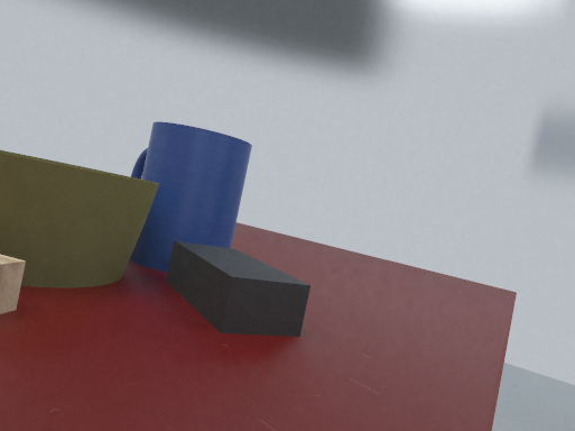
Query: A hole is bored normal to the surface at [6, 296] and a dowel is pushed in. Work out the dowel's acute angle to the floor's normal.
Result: around 90°
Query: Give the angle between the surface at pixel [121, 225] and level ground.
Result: around 80°
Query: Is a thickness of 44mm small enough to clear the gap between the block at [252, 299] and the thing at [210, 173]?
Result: no
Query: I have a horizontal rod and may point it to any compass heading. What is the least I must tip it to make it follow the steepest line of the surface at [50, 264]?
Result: around 78°
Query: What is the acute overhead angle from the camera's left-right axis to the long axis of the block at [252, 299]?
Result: around 59°
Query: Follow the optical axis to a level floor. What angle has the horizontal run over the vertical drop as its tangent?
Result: around 89°
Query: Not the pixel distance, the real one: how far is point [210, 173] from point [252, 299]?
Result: around 139mm
